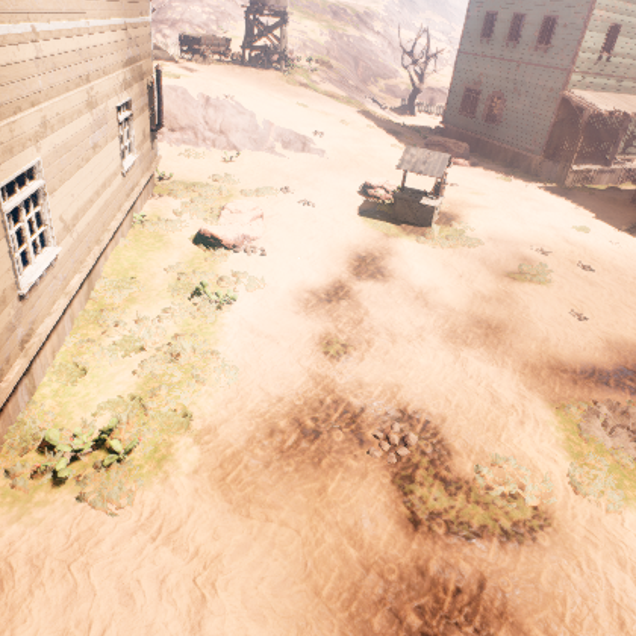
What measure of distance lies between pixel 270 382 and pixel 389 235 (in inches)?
320

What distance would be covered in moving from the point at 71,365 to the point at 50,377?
0.36 metres

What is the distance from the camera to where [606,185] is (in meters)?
23.9

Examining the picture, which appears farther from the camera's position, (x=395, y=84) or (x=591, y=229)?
(x=395, y=84)

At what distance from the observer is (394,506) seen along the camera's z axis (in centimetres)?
671

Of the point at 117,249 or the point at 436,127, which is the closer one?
the point at 117,249

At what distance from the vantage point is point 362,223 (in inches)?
623

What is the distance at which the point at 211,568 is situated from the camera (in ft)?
18.8

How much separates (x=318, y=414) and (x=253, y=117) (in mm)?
17808

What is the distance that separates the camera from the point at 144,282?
11031 millimetres

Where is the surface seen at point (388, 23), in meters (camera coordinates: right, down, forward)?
(8.46, -35.31, 56.21)

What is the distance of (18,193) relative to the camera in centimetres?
674

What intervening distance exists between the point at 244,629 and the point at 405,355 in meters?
5.75

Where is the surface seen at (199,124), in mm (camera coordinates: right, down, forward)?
(-5189, -8517, 21064)

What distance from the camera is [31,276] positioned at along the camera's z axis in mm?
7057

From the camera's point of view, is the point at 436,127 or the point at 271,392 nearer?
the point at 271,392

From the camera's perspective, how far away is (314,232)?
14.7m

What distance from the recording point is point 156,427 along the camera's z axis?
7468 millimetres

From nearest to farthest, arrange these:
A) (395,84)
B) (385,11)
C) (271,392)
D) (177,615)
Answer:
1. (177,615)
2. (271,392)
3. (395,84)
4. (385,11)

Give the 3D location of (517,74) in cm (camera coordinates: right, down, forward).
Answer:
(1038, -1269, 2438)

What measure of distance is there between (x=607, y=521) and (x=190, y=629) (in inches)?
223

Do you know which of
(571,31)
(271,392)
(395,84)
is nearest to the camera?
(271,392)

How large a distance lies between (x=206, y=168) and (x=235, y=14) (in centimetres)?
3146
